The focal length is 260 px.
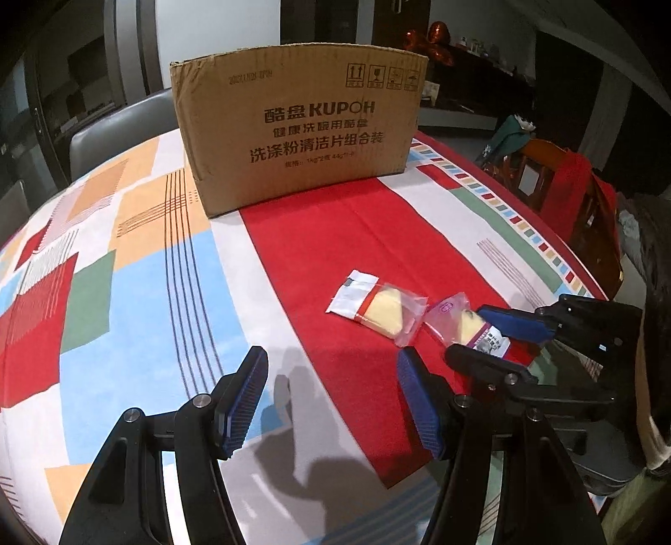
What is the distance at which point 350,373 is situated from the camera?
14.4 centimetres

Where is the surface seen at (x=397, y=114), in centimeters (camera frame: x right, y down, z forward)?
(6.5, -17.1, 21.2)

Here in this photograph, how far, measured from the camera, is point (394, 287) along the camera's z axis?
0.572 ft

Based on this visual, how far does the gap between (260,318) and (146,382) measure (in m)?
0.09

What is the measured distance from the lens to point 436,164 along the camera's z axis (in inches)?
12.39

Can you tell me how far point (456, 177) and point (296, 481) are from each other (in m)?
0.36

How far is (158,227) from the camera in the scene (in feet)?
0.71

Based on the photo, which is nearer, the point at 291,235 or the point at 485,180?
the point at 291,235

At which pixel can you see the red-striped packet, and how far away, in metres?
(375, 306), 0.163 metres

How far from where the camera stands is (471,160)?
201.6 cm

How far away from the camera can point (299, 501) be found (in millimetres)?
98

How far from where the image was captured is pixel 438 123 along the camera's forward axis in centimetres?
209.0

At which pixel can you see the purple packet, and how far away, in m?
(461, 325), 0.152 m

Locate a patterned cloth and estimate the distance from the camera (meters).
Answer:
(126,272), 0.181 meters

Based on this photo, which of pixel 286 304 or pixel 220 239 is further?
pixel 220 239

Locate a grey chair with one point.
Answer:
(117, 125)

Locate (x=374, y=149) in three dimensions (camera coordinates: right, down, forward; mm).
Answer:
(44, -141, 239)

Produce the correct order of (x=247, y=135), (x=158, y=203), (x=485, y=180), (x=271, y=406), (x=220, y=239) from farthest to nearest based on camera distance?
1. (x=485, y=180)
2. (x=158, y=203)
3. (x=220, y=239)
4. (x=247, y=135)
5. (x=271, y=406)

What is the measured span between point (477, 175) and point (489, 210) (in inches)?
3.56

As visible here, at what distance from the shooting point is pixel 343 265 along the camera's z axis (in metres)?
0.19

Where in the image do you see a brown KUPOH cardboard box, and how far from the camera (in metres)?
(297, 125), 0.186 metres

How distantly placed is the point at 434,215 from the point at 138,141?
0.66 m
